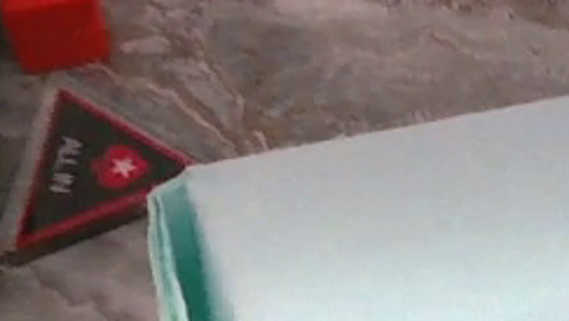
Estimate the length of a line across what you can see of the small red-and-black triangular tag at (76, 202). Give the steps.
Real size ~ 4.8 cm
Edges: (48, 254), (123, 121)
Size in the image = sqrt((123 - 48)**2 + (254 - 121)**2) = 153 px
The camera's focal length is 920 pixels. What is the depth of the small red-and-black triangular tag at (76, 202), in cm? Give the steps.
Distance = focal length * real size / size in the image = 920 * 4.8 / 153 = 28.9 cm
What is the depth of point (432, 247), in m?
0.071
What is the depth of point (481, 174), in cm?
7.8
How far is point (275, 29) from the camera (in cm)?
31.0
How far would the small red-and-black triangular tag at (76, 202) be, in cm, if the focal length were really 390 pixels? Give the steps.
Distance = focal length * real size / size in the image = 390 * 4.8 / 153 = 12.2 cm
